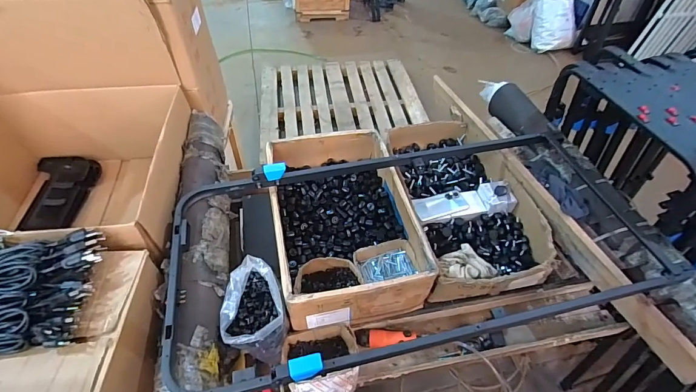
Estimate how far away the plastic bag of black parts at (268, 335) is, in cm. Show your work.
Edge pixels: (253, 256), (254, 358)
Real size ~ 23.1 cm
Size in pixels = sqrt((254 - 253)**2 + (358 - 256)**2) = 102 px
Focal length ~ 360 px
Depth = focal length * real size / size in pixels = 360 * 23.1 / 102 = 81.5 cm
